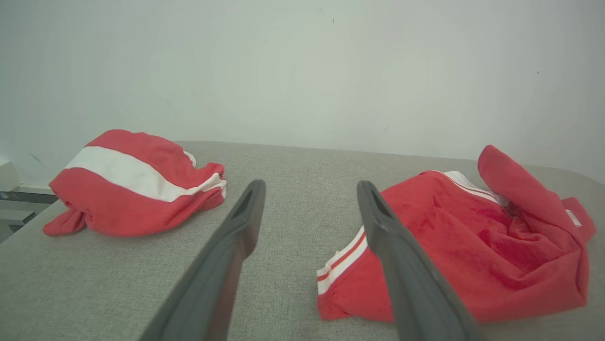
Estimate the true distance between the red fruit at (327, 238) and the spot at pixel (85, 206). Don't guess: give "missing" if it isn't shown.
missing
Where in the image do you see any garment, and how far from the camera (in millimeters)? Don't guess: give "missing" if it isn't shown.
(472, 246), 208 mm
